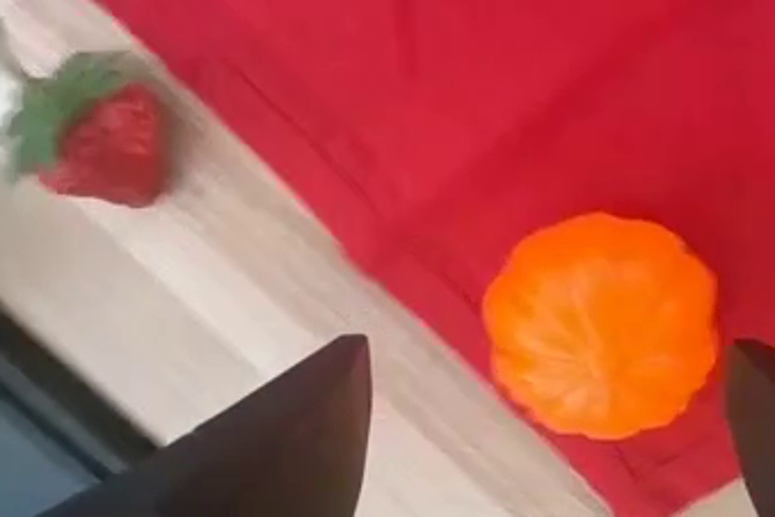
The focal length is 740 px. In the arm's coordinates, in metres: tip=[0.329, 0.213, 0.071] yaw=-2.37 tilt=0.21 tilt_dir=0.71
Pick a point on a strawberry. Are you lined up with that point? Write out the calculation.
Strawberry: pixel (81, 129)
Where the gripper would land: (595, 247)
Offset right in the image ≈ -0.118 m
Offset up in the image ≈ 0.020 m
Image right, in the arm's axes = (cos(yaw), sin(yaw)) = (cos(-2.37), sin(-2.37)) = (-0.717, -0.697)
Image up, in the arm's axes = (-sin(yaw), cos(yaw)) = (0.697, -0.717)
Move = offset right · image right + offset up · image up = -0.118 · (-0.717, -0.697) + 0.020 · (0.697, -0.717) = (0.099, 0.068) m
Goal = tip + move = (0.329, 0.213) + (0.099, 0.068) = (0.428, 0.281) m
Length of the move = √(0.099² + 0.068²) = 0.120 m
Lined up (within 0.02 m)? 0.120 ≥ 0.02, so no
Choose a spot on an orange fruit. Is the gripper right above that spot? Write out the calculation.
Orange fruit: pixel (600, 293)
Where the gripper would land: (595, 247)
Offset right in the image ≈ 0.002 m
Offset up in the image ≈ -0.008 m
Image right, in the arm's axes = (cos(yaw), sin(yaw)) = (cos(-2.37), sin(-2.37)) = (-0.717, -0.697)
Image up, in the arm's axes = (-sin(yaw), cos(yaw)) = (0.697, -0.717)
Move = offset right · image right + offset up · image up = 0.002 · (-0.717, -0.697) + (-0.008) · (0.697, -0.717) = (-0.007, 0.004) m
Goal = tip + move = (0.329, 0.213) + (-0.007, 0.004) = (0.322, 0.217) m
Length of the move = √((-0.007)² + 0.004²) = 0.008 m
Lined up (within 0.02 m)? 0.008 < 0.02, so yes
